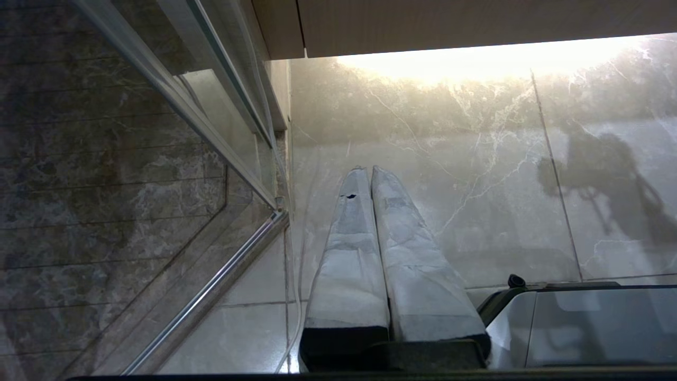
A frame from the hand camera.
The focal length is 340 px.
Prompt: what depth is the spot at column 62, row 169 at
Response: 0.694 m

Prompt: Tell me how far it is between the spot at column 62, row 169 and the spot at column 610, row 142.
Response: 1.129 m

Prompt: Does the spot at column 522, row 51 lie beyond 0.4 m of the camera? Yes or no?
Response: Yes

